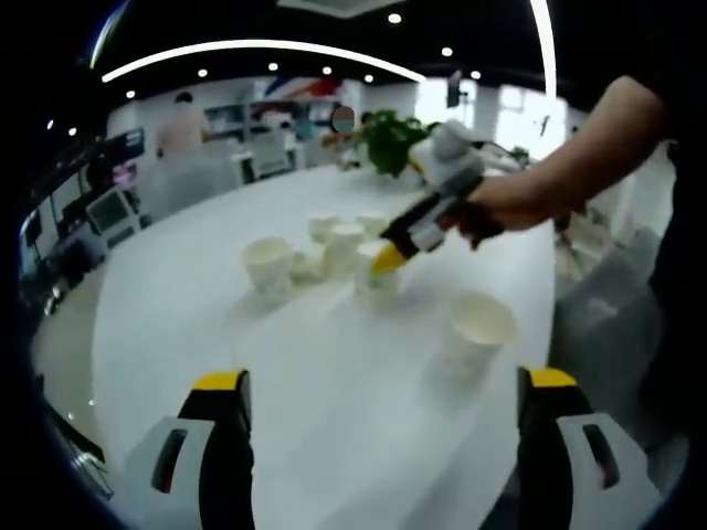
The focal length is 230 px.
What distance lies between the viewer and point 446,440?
0.584 ft

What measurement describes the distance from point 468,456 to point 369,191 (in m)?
0.812

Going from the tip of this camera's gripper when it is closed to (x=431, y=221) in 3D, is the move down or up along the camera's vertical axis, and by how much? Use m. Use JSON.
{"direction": "up", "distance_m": 0.104}

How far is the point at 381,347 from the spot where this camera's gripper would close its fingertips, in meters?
0.157

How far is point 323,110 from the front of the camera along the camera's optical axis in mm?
4617

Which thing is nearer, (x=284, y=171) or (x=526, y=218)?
(x=526, y=218)

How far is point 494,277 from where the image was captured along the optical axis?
403mm

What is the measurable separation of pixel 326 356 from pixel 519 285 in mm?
357

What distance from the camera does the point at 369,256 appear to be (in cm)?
28.6

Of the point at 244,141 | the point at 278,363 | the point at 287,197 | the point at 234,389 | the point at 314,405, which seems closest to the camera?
the point at 234,389

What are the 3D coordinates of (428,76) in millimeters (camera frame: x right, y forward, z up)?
(1178, 4051, 4604)

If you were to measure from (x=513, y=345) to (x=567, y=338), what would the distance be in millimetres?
99

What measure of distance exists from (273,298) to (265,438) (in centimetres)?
19.3

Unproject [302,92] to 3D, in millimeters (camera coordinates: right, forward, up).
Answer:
(-1757, 4055, 4142)

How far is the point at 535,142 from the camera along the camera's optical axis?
348.1cm

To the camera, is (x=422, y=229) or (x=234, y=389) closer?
(x=234, y=389)

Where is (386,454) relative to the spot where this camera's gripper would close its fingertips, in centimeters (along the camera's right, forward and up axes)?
(1.0, 4.4, -11.7)

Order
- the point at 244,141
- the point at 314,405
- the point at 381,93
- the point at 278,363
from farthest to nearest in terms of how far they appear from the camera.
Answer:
1. the point at 381,93
2. the point at 244,141
3. the point at 278,363
4. the point at 314,405

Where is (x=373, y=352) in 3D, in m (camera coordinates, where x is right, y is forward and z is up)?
(-0.005, 0.268, -0.096)

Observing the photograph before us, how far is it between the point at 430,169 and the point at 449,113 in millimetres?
5434

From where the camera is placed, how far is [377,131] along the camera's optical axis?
2.286ft

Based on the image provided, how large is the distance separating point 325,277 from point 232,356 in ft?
0.616

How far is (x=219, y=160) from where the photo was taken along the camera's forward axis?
0.804 meters

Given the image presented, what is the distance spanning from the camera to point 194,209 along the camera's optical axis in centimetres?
72.3

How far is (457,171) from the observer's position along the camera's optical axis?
0.221 meters

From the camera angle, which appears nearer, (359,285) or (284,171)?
(359,285)

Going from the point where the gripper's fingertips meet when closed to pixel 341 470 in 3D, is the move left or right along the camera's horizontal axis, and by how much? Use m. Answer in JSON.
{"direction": "left", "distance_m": 0.030}
